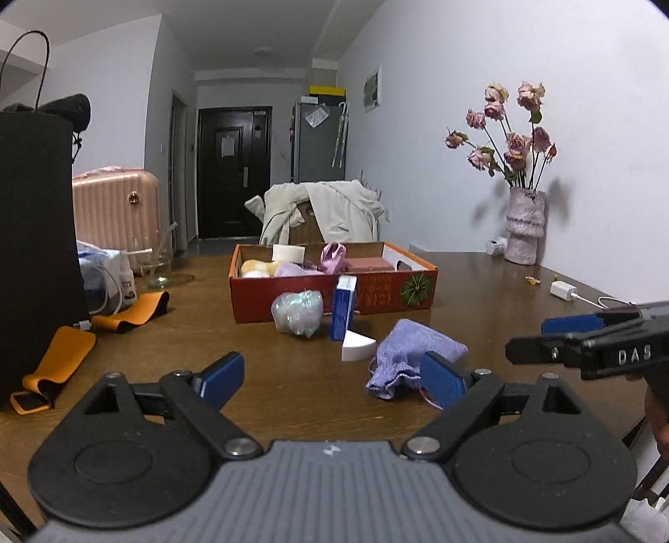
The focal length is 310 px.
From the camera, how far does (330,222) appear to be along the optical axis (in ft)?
4.460

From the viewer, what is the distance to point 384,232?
225.9cm

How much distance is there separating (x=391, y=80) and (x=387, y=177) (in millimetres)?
740

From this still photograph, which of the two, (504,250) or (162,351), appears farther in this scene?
(504,250)

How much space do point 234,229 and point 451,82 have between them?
413.5cm

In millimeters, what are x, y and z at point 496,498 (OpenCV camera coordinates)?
(28, 38, 38)

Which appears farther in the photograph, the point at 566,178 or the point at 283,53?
the point at 283,53

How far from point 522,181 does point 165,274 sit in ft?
3.279

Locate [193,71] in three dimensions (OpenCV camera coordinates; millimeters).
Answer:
(-2032, -3007, 3459)

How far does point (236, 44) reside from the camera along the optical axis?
2.891 metres

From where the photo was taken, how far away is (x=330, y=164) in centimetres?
315.8

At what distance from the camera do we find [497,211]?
3.547ft

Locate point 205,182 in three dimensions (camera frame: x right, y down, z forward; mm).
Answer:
(-2012, -1508, 4448)

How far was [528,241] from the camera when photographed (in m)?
0.836

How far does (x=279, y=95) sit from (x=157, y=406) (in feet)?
16.893

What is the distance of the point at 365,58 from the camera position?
92.33 inches

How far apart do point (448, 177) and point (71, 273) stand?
1.500m

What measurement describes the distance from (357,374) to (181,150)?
4.315 m

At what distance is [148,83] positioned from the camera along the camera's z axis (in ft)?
6.756

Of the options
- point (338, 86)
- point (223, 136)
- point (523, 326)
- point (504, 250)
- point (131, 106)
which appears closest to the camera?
point (523, 326)

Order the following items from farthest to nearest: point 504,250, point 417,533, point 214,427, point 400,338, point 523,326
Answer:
point 504,250 → point 523,326 → point 400,338 → point 214,427 → point 417,533

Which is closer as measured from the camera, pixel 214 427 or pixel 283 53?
pixel 214 427

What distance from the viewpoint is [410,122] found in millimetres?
1711
